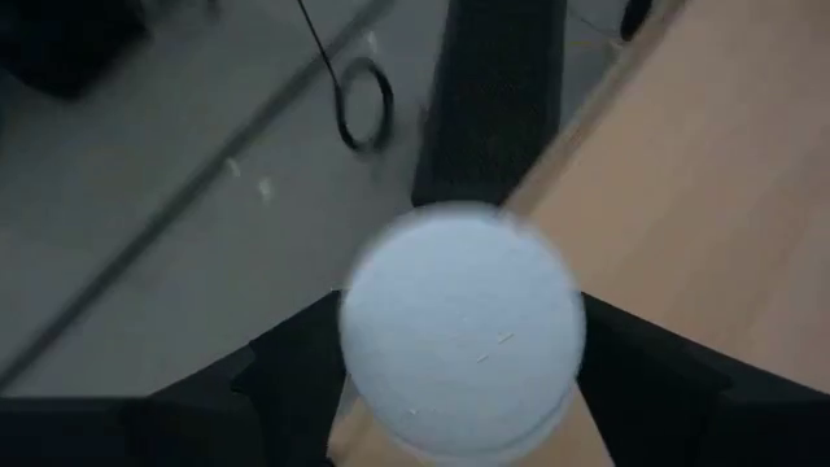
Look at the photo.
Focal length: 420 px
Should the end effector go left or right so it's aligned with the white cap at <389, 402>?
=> Left
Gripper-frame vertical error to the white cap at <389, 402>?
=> 0.006 m down
